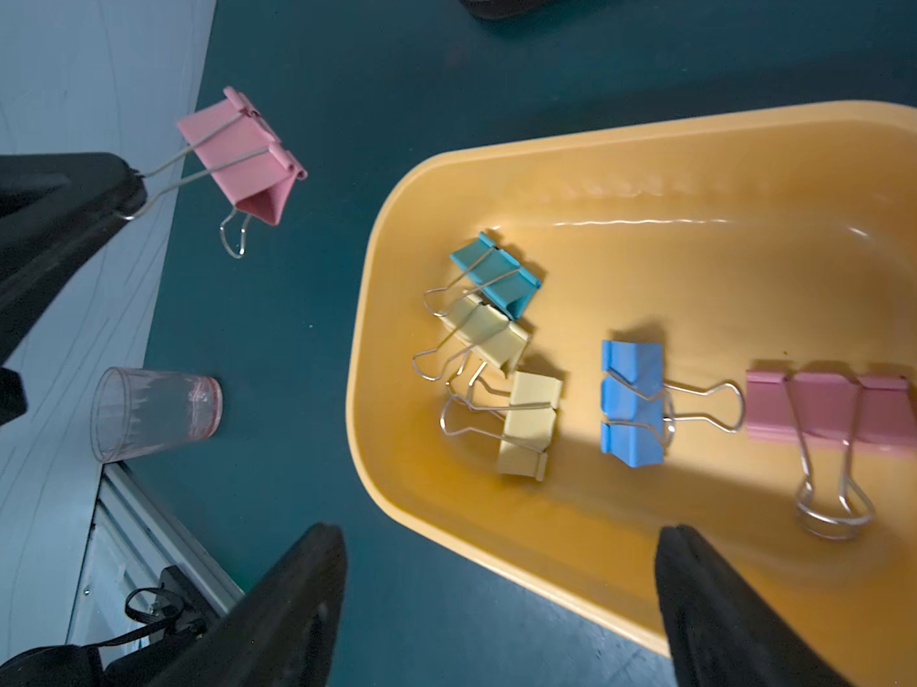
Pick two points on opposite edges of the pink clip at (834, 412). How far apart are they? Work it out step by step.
Real span ≈ 2.6 cm
Endpoints: (832, 447), (837, 374)
Span in the image = √((837 - 832)² + (447 - 374)²) = 73 px
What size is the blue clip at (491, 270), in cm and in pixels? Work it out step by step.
Real span ≈ 5.2 cm
Endpoints: (463, 247), (528, 301)
Span in the image = √((528 - 463)² + (301 - 247)²) = 85 px
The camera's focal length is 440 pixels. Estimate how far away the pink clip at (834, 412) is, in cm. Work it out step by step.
Distance from the camera = focal length · real span / span in the image = 440 · 2.6 / 73 = 15.7 cm
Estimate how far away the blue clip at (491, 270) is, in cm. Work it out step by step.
Distance from the camera = focal length · real span / span in the image = 440 · 5.2 / 85 = 26.9 cm
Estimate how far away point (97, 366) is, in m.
0.538
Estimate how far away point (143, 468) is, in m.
0.497
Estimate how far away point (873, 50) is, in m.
0.185
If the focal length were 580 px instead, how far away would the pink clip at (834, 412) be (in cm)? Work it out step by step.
Distance from the camera = focal length · real span / span in the image = 580 · 2.6 / 73 = 20.7 cm
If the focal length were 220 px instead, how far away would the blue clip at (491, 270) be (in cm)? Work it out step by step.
Distance from the camera = focal length · real span / span in the image = 220 · 5.2 / 85 = 13.5 cm
